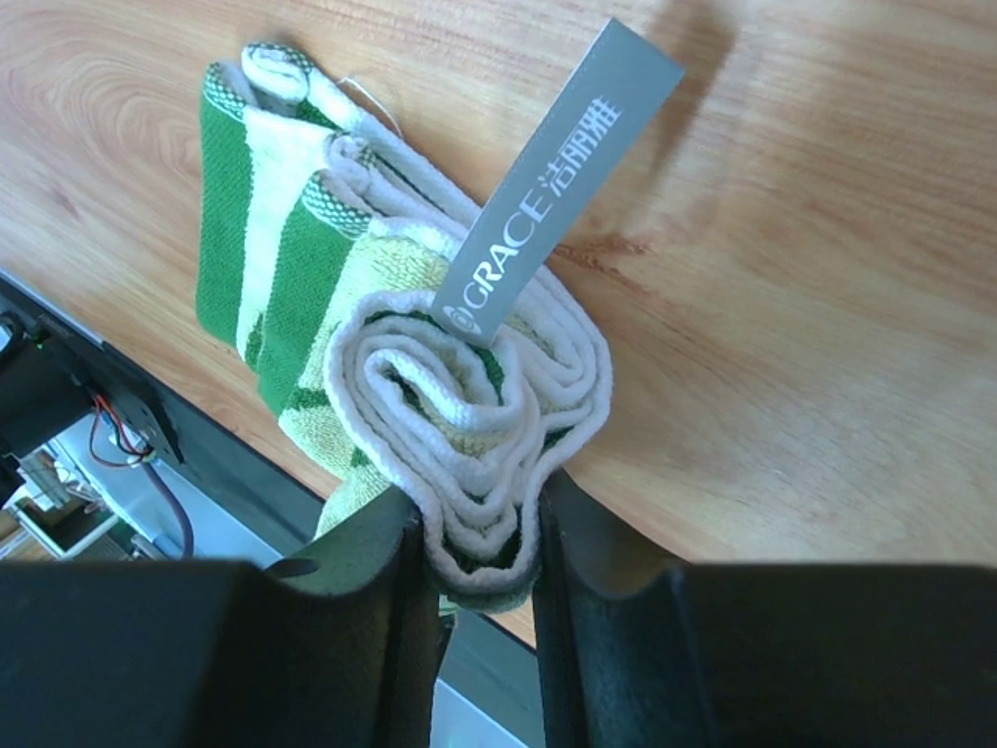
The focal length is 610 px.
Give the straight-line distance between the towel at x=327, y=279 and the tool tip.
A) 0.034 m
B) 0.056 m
B)
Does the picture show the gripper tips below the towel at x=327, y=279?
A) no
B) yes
B)
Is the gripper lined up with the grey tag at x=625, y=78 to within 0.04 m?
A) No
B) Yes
A)
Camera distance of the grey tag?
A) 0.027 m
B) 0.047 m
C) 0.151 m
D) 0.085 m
D)
